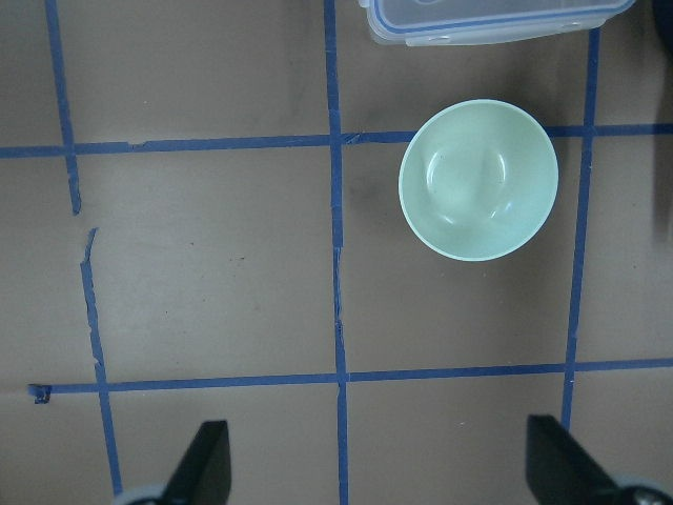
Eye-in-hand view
Prompt: how about the spot at column 279, row 62, is it farther than 0.8 m from the camera
Response: No

Prompt: Can you tell how far the spot at column 261, row 248 is from the camera (m)?
Response: 0.479 m

Prompt: Where along the depth axis is the spot at column 469, row 41, counting from the camera (m)?
Response: 0.383 m

Prompt: How far is the spot at column 583, row 79 from me, looking through this camera (m)?
Response: 0.451 m

